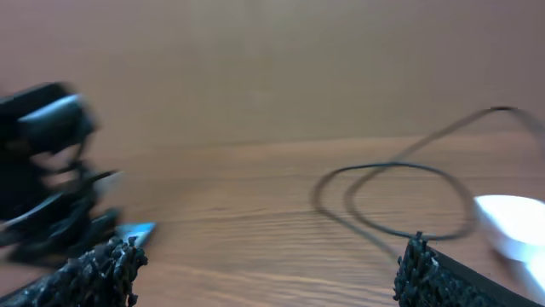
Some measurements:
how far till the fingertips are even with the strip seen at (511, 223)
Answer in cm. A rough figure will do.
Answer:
approximately 14 cm
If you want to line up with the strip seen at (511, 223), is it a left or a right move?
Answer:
right
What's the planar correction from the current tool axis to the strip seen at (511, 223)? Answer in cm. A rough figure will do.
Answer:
right 23 cm, then down 10 cm
